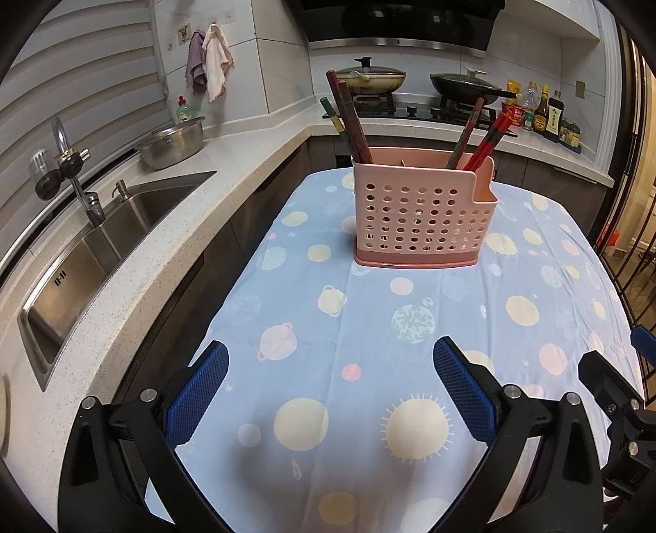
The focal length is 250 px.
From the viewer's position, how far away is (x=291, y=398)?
0.220 meters

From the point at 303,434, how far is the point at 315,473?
4.1 centimetres

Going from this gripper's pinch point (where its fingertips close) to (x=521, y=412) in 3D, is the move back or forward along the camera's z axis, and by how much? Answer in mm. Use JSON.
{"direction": "back", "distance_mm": 83}

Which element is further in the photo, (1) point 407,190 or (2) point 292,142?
(2) point 292,142

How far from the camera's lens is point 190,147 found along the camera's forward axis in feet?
2.202

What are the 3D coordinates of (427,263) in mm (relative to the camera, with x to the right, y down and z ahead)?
(136, -3, 327)

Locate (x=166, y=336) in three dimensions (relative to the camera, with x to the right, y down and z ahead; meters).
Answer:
(-0.229, 0.099, 0.293)

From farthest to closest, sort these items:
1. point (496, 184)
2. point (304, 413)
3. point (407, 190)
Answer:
point (496, 184)
point (407, 190)
point (304, 413)

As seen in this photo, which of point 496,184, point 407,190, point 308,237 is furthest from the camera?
point 496,184

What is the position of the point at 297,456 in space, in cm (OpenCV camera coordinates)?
(-2.8, 17.1, 17.7)

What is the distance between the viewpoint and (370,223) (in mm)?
297

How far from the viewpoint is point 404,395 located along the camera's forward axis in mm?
213

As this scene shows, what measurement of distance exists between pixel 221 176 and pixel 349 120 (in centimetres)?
38.7

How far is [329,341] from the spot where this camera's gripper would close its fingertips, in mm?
141

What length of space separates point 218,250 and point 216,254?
0.038 ft

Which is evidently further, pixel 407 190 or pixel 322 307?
pixel 322 307

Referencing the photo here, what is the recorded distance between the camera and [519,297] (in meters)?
0.272

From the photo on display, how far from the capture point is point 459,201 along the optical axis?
25.5 cm

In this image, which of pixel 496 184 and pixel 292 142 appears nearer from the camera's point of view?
pixel 496 184

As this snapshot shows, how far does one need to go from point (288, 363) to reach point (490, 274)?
0.295 meters

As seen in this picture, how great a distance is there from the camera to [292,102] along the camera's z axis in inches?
36.41

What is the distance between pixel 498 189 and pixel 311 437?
570 mm

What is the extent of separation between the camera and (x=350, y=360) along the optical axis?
246mm

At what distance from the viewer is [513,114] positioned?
0.796 m

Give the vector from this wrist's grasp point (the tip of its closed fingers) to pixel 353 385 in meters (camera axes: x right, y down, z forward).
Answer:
(0.025, 0.081, 0.096)

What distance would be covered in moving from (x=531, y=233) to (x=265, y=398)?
0.511m

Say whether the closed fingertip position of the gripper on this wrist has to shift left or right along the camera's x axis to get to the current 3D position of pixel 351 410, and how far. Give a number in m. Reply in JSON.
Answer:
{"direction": "right", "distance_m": 0.021}
